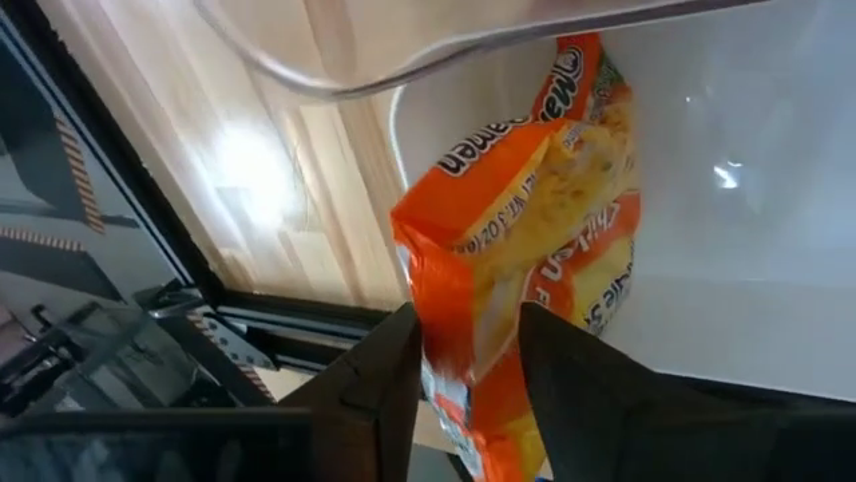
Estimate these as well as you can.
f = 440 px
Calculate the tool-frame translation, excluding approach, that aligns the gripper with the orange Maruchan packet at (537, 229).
1.6 centimeters right; 2.2 centimeters up
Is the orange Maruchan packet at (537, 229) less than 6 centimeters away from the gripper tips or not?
yep
